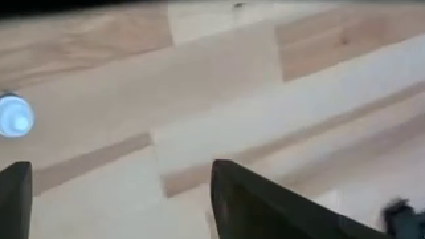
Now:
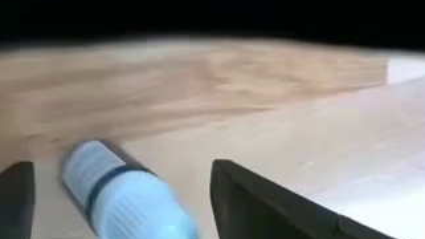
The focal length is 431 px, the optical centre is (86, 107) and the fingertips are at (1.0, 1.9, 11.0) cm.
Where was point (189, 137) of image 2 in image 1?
[50, 88]
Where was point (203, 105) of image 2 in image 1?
[56, 67]
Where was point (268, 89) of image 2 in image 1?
[94, 55]
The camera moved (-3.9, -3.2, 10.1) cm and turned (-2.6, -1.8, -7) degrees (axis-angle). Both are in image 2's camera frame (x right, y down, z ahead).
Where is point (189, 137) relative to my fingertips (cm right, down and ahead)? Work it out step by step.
In image 1: (50, 88)
Lens distortion: small
Corrected for the turn = (50, 88) rotated by (2.6, 1.8, 7) degrees = (67, 65)
Disparity in x = 67 - 189 = -122 px
Pixels from centre = 67 - 86 = -19 px
Depth = (focal length * move right - pixels from centre * move ahead) / disparity = (431 * (-3.9) - (-19) * 10.1) / (-122) = (-1680.9 - (-191.9)) / (-122) = -1489 / (-122) = 12.2 cm
Right of the camera = (x - centre x) * depth / focal length = (189 - 86) * 12.2 / 431 = 2.9 cm
Down from the camera = (y - centre y) * depth / focal length = (137 - 107) * 12.2 / 431 = 0.8 cm
From the fingertips = (right, down, depth) - fingertips = (2.9, 0.8, 12.2) - (1.0, 1.9, 11.0) = (1.9, -1.1, 1.2) cm
Between the fingers? no
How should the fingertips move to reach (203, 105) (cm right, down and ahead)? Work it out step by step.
In image 1: (56, 67)
Lens distortion: small
Corrected for the turn = (56, 67) rotated by (2.6, 1.8, 7) degrees = (76, 45)
Disparity in x = 76 - 203 = -127 px
Pixels from centre = 76 - 86 = -10 px
Depth = (focal length * move right - pixels from centre * move ahead) / disparity = (431 * (-3.9) - (-10) * 10.1) / (-127) = (-1680.9 - (-101)) / (-127) = -1579.9 / (-127) = 12.4 cm
Right of the camera = (x - centre x) * depth / focal length = (203 - 86) * 12.4 / 431 = 3.4 cm
Down from the camera = (y - centre y) * depth / focal length = (105 - 107) * 12.4 / 431 = -0.1 cm
From the fingertips = (right, down, depth) - fingertips = (3.4, -0.1, 12.4) - (1.0, 1.9, 11.0) = (2.4, -2.0, 1.4) cm
Between the fingers? no
